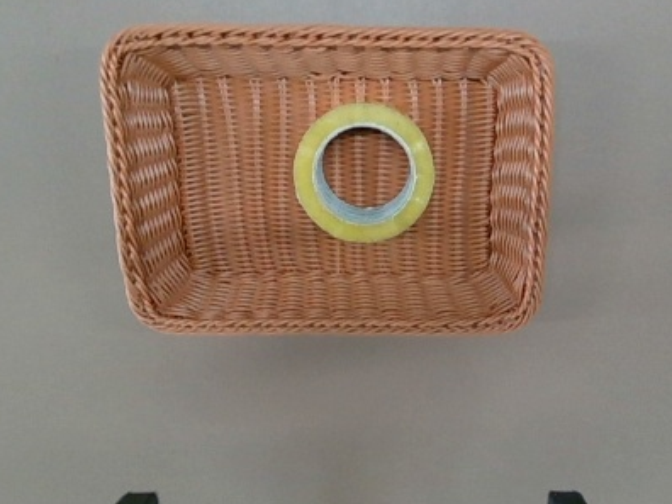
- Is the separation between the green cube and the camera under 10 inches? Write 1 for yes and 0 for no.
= Green cube not found.
- What's the camera depth reading for the spot at (156, 224), in inches? Round it. Leave out the unit.
= 22
- Along the viewing direction, how far away is the brown wicker basket at (156, 184), in inches? Round it. Leave out the unit.
= 22
- Find the tape. Give the pixel, then the depth in inches.
= (425, 175), 21 inches
